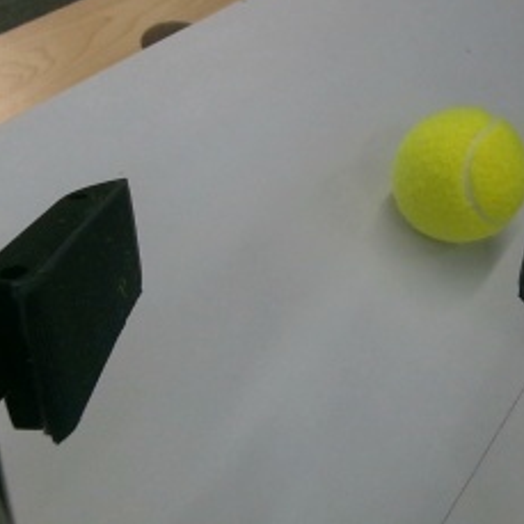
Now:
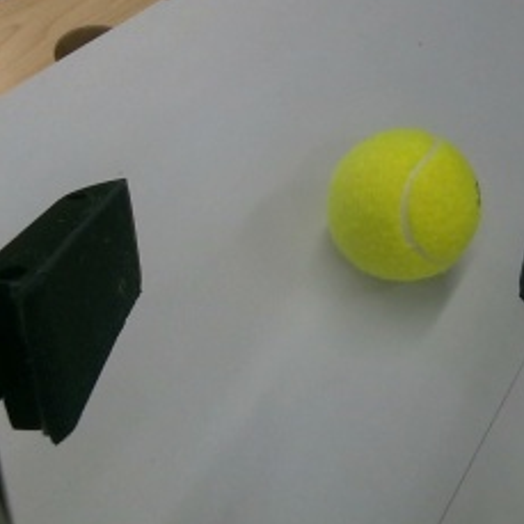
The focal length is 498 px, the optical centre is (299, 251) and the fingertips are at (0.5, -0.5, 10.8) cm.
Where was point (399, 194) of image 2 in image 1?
[463, 157]
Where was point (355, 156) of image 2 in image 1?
[422, 128]
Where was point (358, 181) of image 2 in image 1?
[425, 147]
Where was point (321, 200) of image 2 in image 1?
[381, 175]
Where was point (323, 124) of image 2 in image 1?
[382, 112]
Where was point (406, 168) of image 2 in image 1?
[469, 136]
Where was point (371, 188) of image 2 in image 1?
[438, 152]
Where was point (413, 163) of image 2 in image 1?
[475, 132]
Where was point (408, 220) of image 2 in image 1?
[469, 180]
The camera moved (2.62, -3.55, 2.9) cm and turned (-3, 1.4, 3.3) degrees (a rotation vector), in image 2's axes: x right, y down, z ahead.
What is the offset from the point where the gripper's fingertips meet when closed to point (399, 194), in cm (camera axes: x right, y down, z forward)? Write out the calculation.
Same point in image 1: (463, 157)
Lens distortion: small
Without the rotation = (463, 157) rotated by (3, -1.4, -3.3) degrees = (445, 122)
Disparity in y = 122 - 194 = -72 px
Pixels from centre = 122 - 251 = -129 px
Depth = (focal length * move down - pixels from centre * move ahead) / disparity = (498 * (-3.55) - (-129) * 2.9) / (-72) = (-1767.9 - (-374.1)) / (-72) = -1393.8 / (-72) = 19.4 cm
Right of the camera = (x - centre x) * depth / focal length = (399 - 299) * 19.4 / 498 = 3.9 cm
Down from the camera = (y - centre y) * depth / focal length = (194 - 251) * 19.4 / 498 = -2.2 cm
Offset = (right, down, depth) - fingertips = (3.9, -2.2, 19.4) - (0.5, -0.5, 10.8) = (3.4, -1.7, 8.6) cm
If I closed now, would that point be between the fingertips? no
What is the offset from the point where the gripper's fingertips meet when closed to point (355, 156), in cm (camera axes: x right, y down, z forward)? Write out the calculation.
Same point in image 1: (422, 128)
Lens distortion: small
Without the rotation = (422, 128) rotated by (3, -1.4, -3.3) degrees = (403, 94)
Disparity in y = 94 - 156 = -62 px
Pixels from centre = 94 - 251 = -157 px
Depth = (focal length * move down - pixels from centre * move ahead) / disparity = (498 * (-3.55) - (-157) * 2.9) / (-62) = (-1767.9 - (-455.3)) / (-62) = -1312.6 / (-62) = 21.2 cm
Right of the camera = (x - centre x) * depth / focal length = (355 - 299) * 21.2 / 498 = 2.4 cm
Down from the camera = (y - centre y) * depth / focal length = (156 - 251) * 21.2 / 498 = -4.0 cm
Offset = (right, down, depth) - fingertips = (2.4, -4.0, 21.2) - (0.5, -0.5, 10.8) = (1.9, -3.5, 10.4) cm
If I closed now, would that point be between the fingertips? no
